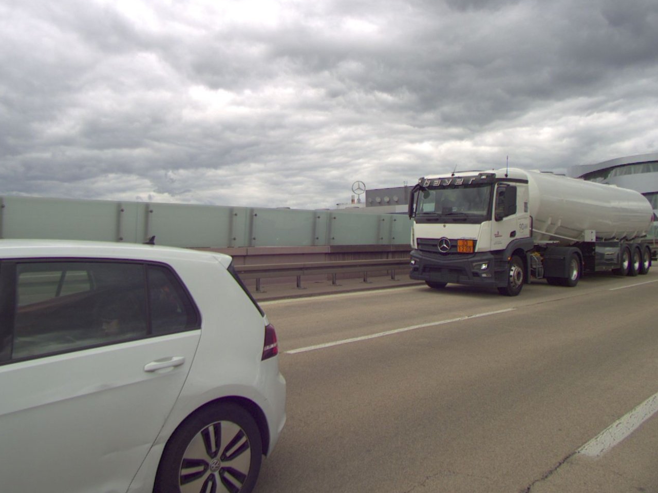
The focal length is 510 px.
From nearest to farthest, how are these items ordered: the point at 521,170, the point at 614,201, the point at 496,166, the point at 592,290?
the point at 496,166
the point at 592,290
the point at 521,170
the point at 614,201

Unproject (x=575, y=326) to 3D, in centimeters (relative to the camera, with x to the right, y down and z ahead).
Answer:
(396, 123, 875)

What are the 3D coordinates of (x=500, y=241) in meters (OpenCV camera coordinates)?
(4.04, -0.13, 12.63)

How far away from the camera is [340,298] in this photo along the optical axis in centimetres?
1155

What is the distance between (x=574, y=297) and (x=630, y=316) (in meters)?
2.56

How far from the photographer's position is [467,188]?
14321 millimetres

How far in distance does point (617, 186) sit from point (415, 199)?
9543mm

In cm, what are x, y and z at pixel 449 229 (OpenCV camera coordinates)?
(296, -42, 1304)

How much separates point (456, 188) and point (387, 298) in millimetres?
4371

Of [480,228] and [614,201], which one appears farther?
[614,201]

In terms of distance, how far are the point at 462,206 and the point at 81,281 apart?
11.3 metres

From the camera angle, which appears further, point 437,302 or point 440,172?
point 440,172

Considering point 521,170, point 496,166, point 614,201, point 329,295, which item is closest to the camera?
point 329,295

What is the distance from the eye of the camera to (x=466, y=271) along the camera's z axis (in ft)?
42.3

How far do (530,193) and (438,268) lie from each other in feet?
9.83

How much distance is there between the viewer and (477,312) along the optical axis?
9.88m

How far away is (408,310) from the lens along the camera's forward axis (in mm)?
10044

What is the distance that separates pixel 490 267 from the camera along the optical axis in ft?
40.6

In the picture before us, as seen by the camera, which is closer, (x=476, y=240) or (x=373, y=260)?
(x=476, y=240)

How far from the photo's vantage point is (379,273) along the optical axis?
17.0m

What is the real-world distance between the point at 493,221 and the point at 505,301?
192cm

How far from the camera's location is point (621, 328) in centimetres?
868

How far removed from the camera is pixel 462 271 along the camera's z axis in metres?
13.0
